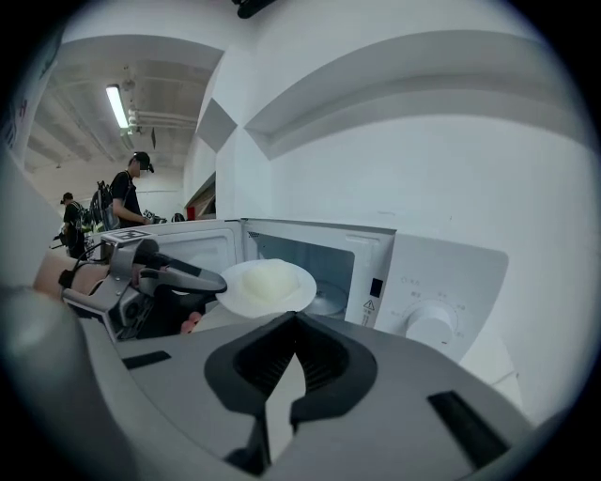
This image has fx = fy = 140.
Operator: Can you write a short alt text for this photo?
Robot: A gripper holds a white plate of pale food in front of an open white microwave.
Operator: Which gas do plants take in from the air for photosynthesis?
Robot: Carbon dioxide
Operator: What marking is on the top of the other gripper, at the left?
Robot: A black and white square marker
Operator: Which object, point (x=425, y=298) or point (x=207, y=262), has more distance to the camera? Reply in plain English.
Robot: Depth comparison of point (x=425, y=298) and point (x=207, y=262): the farther is point (x=207, y=262).
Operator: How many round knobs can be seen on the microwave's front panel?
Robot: There is one round knob.
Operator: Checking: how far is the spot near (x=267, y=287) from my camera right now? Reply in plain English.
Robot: Along the camera's viewing axis, the spot near (x=267, y=287) is 0.179 metres out.
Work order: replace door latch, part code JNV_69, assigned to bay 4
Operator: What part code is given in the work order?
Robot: JNV_69
